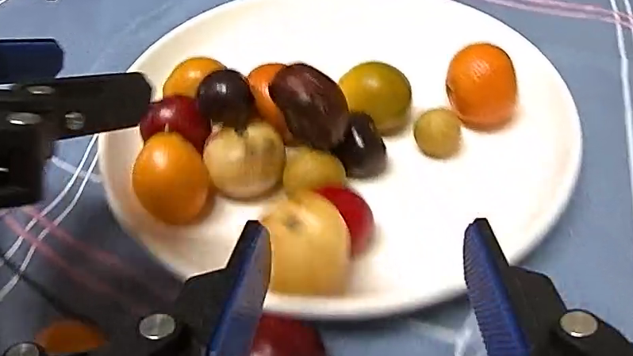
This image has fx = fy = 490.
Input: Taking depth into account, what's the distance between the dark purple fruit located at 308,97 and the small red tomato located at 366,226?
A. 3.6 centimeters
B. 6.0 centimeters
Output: B. 6.0 centimeters
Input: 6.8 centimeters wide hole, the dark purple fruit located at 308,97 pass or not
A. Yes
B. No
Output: A. Yes
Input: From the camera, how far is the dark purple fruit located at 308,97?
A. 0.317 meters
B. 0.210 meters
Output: B. 0.210 meters
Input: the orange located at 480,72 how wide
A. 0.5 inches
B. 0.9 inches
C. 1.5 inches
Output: C. 1.5 inches
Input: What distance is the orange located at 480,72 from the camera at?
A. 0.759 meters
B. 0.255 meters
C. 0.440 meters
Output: B. 0.255 meters
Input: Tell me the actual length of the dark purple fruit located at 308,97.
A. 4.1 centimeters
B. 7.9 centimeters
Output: A. 4.1 centimeters
